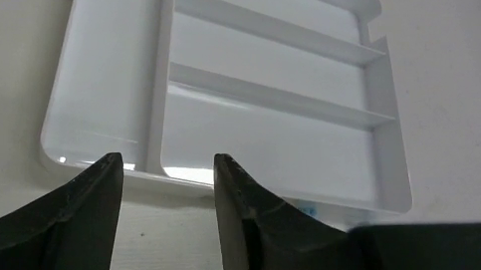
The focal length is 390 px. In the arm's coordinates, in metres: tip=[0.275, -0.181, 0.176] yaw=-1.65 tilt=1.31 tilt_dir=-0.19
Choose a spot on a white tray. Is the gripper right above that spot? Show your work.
White tray: at (209, 46)
Spot straight below the gripper: (99, 222)
Gap right in the image ≈ 0.094 m
Gap up in the image ≈ 0.174 m
Image right, in the arm's axes = (cos(yaw), sin(yaw)) = (cos(-1.65), sin(-1.65)) = (-0.079, -0.997)
Image up, in the arm's axes = (-sin(yaw), cos(yaw)) = (0.997, -0.079)
Move = gap right × image right + gap up × image up = 0.094 × (-0.079, -0.997) + 0.174 × (0.997, -0.079) = (0.166, -0.107) m
New position = tip + move = (0.275, -0.181) + (0.166, -0.107) = (0.441, -0.288) m
Length of the move = √(0.166² + (-0.107)²) = 0.197 m
Lined up (within 0.02 m)? 0.197 ≥ 0.02, so no
